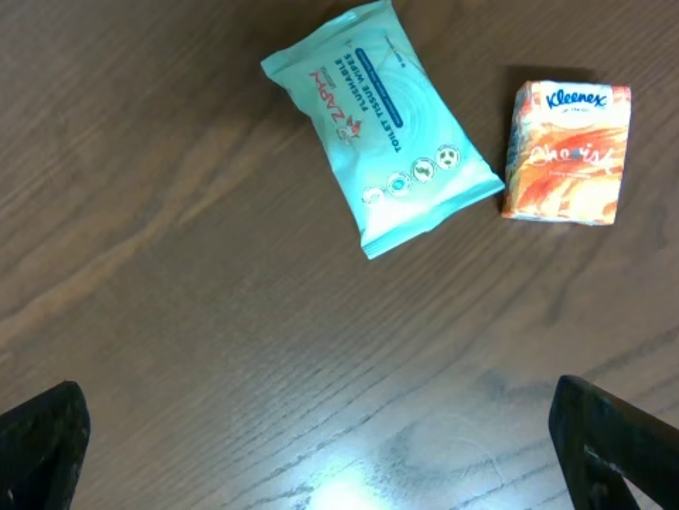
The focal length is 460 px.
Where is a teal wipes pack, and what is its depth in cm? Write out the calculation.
Pixel: (410, 170)
Edge pixels: (328, 154), (436, 93)
Size in pixels = √((436 - 328)² + (154 - 93)²) = 124 px
Physical size ≈ 6.8 cm
Distance from the camera = focal length · physical size / size in pixels = 460 · 6.8 / 124 = 25.2 cm
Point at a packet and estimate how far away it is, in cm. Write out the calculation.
Pixel: (572, 115)
Edge pixels: (561, 219), (573, 84)
Size in pixels = √((573 - 561)² + (219 - 84)²) = 136 px
Physical size ≈ 7.1 cm
Distance from the camera = focal length · physical size / size in pixels = 460 · 7.1 / 136 = 24.0 cm
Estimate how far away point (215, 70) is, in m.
0.290
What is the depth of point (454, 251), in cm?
27.3
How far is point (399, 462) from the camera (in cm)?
27.3
